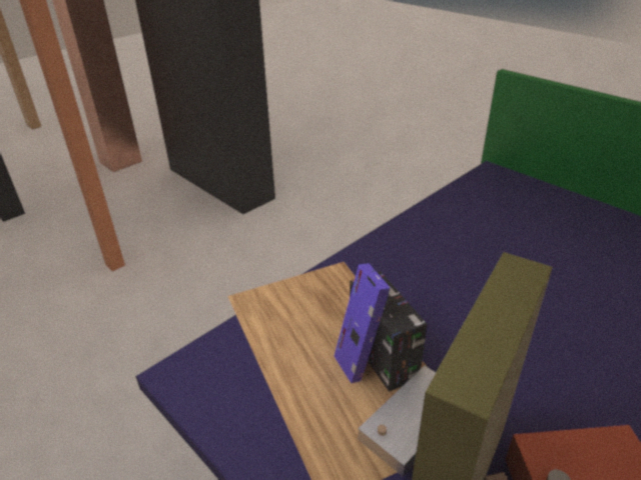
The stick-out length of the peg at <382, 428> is 6 millimetres.
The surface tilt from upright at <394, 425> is 90°.
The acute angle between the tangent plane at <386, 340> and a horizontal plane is 90°.
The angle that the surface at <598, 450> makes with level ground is 0°.
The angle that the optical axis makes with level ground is 36°.
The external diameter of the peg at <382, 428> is 10 millimetres.
